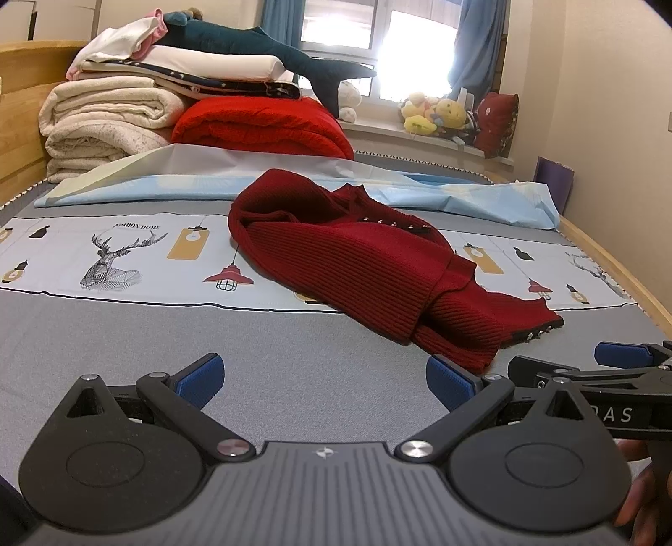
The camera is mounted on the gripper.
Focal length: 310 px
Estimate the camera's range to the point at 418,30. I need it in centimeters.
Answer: Maybe 169.7 centimetres.
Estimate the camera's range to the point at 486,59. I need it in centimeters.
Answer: Maybe 150.9 centimetres.
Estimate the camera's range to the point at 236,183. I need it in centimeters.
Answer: Maybe 80.7 centimetres.
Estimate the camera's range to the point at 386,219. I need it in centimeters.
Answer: Maybe 67.3 centimetres.
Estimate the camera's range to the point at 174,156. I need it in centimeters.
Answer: Maybe 78.4 centimetres.
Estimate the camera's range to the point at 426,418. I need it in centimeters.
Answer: Maybe 31.8 centimetres.
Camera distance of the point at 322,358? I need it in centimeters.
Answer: Depth: 37.7 centimetres.
